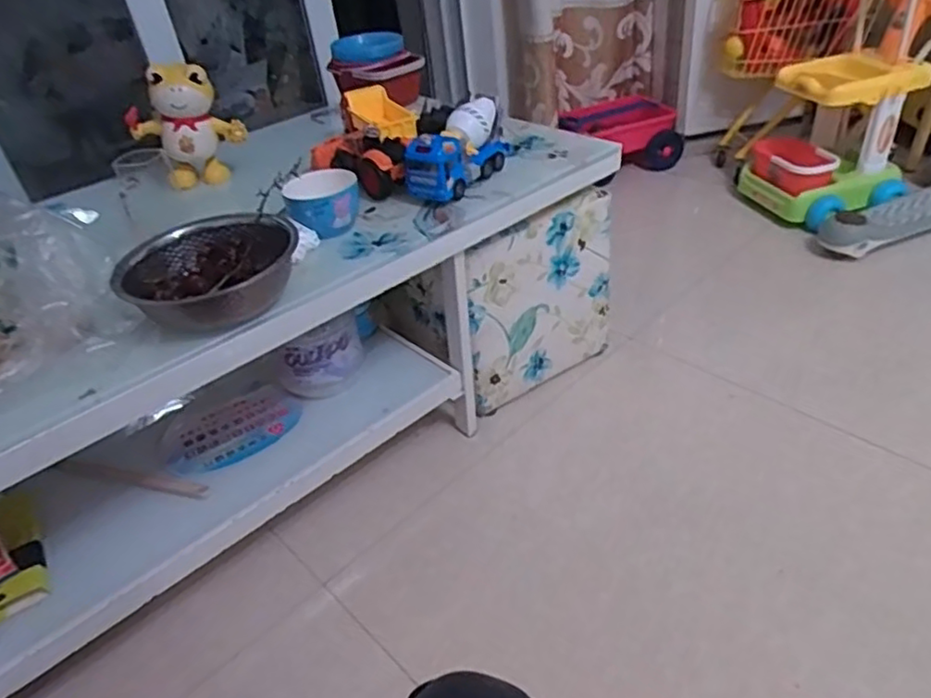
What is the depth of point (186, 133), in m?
1.09
